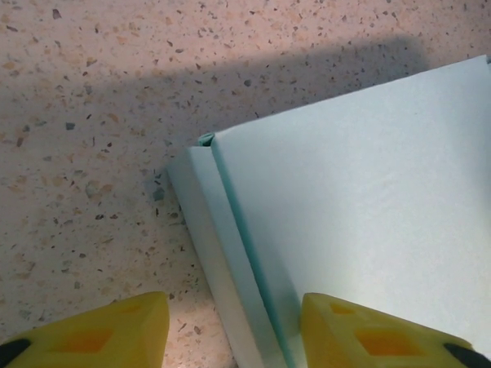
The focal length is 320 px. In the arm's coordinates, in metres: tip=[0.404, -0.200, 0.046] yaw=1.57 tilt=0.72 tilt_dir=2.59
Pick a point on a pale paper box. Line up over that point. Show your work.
Pale paper box: at (360, 201)
Spot straight below the gripper: (234, 308)
Offset right in the image ~ 0.044 m
Offset up in the image ~ 0.033 m
Image right, in the arm's axes = (cos(yaw), sin(yaw)) = (cos(1.57), sin(1.57)) = (0.001, 1.000)
Image up, in the arm's axes = (-sin(yaw), cos(yaw)) = (-1.000, 0.001)
Move = offset right * image right + offset up * image up = 0.044 * (0.001, 1.000) + 0.033 * (-1.000, 0.001) = (-0.033, 0.044) m
New position = tip + move = (0.404, -0.200) + (-0.033, 0.044) = (0.371, -0.156) m
Length of the move = sqrt((-0.033)**2 + 0.044**2) = 0.055 m
Lined up already (within 0.02 m)? 0.055 >= 0.02, so no
